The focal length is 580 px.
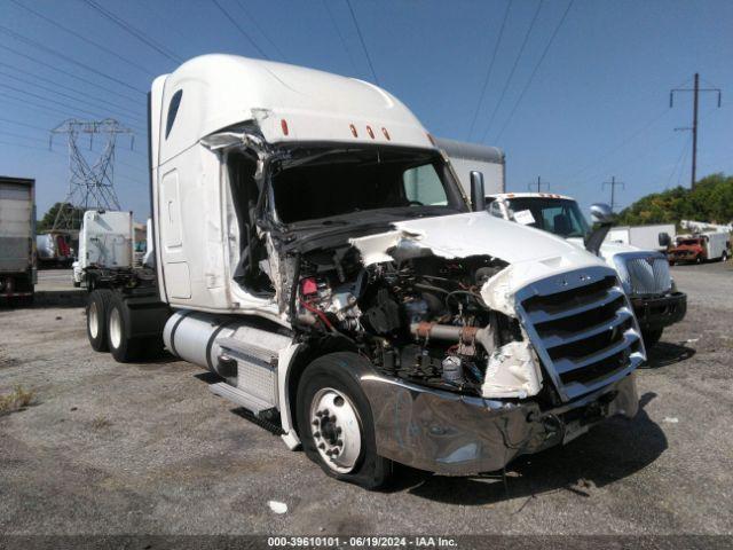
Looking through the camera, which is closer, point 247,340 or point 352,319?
point 352,319

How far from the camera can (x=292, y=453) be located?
4.79 meters

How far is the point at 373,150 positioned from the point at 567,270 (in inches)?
101

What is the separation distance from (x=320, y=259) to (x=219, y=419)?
94.4 inches

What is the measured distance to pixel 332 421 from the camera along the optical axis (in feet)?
13.3

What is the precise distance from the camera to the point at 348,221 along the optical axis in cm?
475

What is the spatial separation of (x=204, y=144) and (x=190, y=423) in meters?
2.76

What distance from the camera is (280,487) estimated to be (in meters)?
4.13

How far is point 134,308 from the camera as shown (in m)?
8.27

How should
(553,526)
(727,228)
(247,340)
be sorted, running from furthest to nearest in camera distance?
(727,228), (247,340), (553,526)

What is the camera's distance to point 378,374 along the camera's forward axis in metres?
3.69

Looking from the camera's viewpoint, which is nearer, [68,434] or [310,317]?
[310,317]

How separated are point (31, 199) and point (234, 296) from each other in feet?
46.5

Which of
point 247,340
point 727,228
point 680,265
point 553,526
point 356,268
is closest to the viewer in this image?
point 553,526

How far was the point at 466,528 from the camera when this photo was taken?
11.4 feet

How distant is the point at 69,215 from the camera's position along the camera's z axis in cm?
7031

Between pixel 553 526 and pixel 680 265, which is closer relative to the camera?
pixel 553 526

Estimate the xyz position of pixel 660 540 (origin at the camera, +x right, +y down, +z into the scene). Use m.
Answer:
(1.68, 1.51, 3.29)

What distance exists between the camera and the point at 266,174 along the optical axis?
191 inches

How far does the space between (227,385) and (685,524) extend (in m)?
3.97

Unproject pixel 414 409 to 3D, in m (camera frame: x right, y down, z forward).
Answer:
(0.29, 0.81, 3.48)

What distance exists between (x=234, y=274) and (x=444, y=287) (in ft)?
7.75

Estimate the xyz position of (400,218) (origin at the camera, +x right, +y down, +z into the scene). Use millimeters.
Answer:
(281, -471, 4781)
